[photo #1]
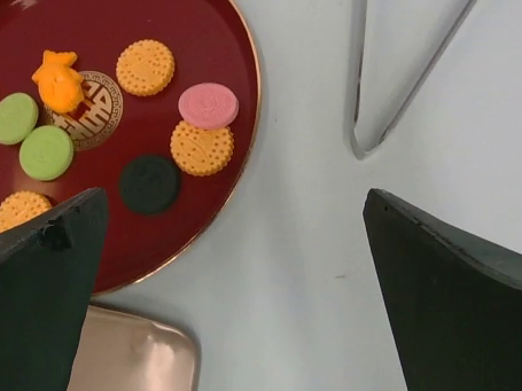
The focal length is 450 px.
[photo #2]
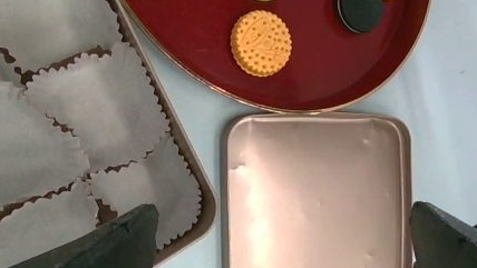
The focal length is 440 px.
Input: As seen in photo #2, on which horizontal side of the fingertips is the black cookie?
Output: Right
